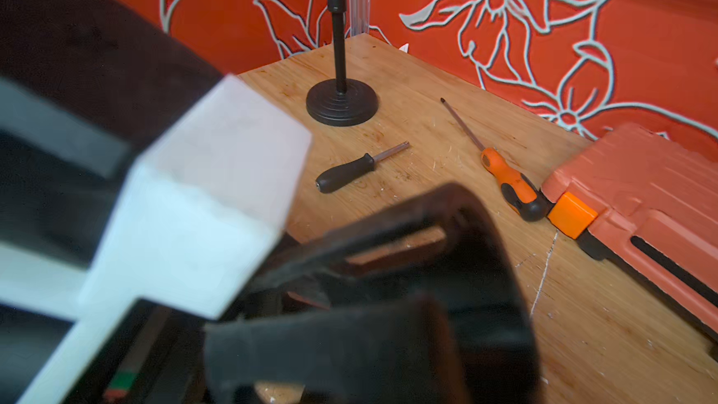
After a 30 cm push forward along its pointing axis, is the end effector still shy of the orange screwdriver?
(A) Yes
(B) No
(B)

Please report the left/right offset of the orange screwdriver from the gripper.
(A) 15 cm to the left
(B) 15 cm to the right
(B)

